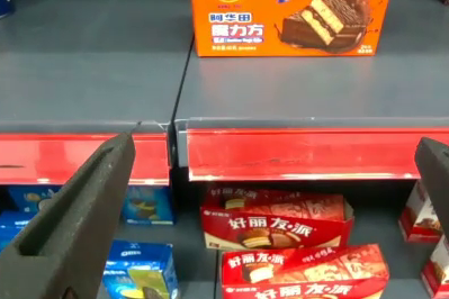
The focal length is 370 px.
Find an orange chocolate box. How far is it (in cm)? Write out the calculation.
Pixel: (289, 6)
Endpoints: (192, 6), (387, 6)
Size in the image = 387 - 192 = 195 px
Actual size ≈ 15.4 cm
Depth = focal length × actual size / size in the image = 370 × 15.4 / 195 = 29.2 cm
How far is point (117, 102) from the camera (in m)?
0.270
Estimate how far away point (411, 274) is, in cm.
56.7
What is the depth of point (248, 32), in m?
0.302
